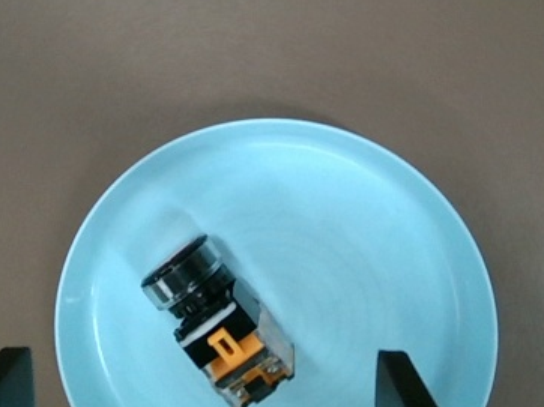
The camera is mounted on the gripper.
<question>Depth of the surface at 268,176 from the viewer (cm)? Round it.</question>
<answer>Roughly 25 centimeters</answer>
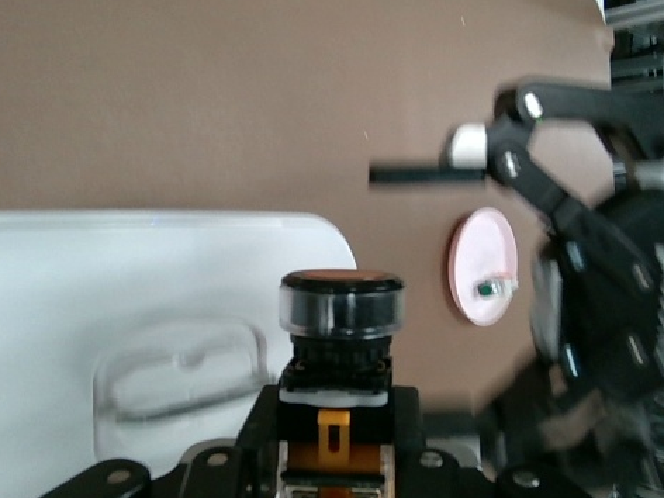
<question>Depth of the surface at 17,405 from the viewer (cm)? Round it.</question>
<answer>Roughly 31 centimeters</answer>
